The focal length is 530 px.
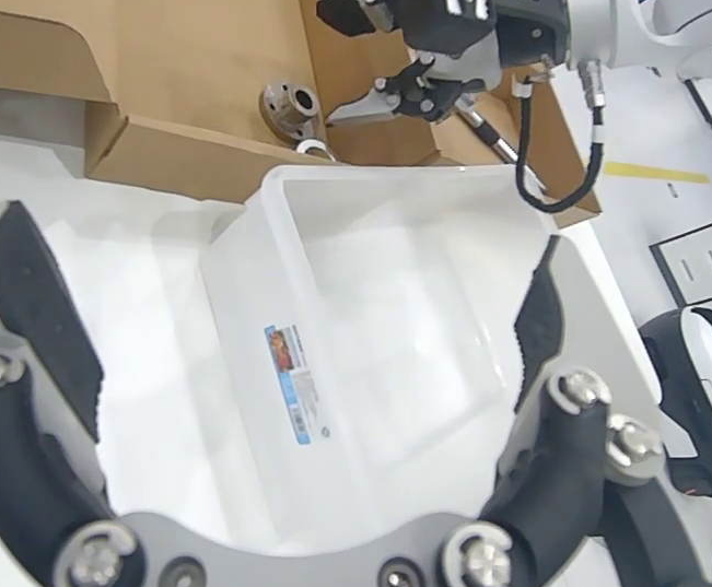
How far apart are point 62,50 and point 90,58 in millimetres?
12

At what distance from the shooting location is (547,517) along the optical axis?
75 millimetres

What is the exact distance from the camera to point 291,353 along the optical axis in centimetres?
26.9

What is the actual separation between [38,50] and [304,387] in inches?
7.87

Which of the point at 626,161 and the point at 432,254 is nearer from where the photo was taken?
the point at 432,254

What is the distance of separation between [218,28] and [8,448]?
1.320 feet

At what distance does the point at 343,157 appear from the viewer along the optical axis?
454 mm

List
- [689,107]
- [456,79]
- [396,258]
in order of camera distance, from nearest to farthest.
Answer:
[456,79] → [396,258] → [689,107]

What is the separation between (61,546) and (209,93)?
1.168 ft

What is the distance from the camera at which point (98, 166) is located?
272mm

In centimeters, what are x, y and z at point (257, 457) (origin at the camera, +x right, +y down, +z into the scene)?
(-5.7, 9.5, 31.2)

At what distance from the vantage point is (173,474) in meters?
0.274

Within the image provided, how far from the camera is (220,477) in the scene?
293mm

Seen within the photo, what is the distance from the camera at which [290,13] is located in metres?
0.461

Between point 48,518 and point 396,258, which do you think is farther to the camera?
point 396,258

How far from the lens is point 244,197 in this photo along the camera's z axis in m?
0.349

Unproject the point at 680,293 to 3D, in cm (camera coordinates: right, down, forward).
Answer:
(152.3, -0.8, 268.1)
